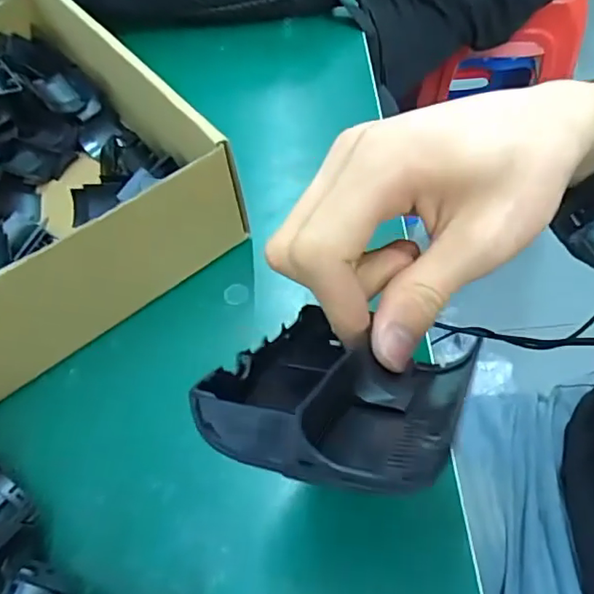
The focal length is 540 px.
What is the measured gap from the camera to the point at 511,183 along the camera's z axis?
18.1cm

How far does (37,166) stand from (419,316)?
274 millimetres

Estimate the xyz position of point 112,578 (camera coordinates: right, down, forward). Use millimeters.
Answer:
(-76, 117, 235)

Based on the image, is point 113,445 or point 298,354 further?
point 113,445

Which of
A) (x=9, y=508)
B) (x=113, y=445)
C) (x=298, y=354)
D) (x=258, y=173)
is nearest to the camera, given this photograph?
(x=298, y=354)

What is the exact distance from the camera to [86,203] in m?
0.332

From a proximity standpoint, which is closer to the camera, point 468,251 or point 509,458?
point 468,251

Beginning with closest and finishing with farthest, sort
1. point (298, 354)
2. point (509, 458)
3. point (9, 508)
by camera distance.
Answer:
point (298, 354)
point (9, 508)
point (509, 458)

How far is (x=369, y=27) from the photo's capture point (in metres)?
0.431

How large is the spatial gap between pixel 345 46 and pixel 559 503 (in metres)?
0.382

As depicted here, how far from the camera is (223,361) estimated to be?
0.291 m

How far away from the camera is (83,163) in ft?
1.199

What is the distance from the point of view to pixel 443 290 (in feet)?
0.610

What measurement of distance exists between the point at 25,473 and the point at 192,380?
84mm

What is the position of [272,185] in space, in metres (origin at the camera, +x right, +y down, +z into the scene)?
(-0.015, -0.072, 0.350)

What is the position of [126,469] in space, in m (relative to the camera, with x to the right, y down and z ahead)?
(-0.079, 0.080, 0.261)

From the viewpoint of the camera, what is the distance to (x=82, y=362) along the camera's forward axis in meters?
0.290

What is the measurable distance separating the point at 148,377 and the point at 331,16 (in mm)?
327

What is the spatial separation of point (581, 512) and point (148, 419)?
30.0 cm

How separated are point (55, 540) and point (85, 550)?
0.014 meters

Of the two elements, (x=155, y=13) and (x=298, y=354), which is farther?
(x=155, y=13)

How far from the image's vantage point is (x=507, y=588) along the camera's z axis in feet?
1.324

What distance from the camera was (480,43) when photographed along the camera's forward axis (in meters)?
0.774
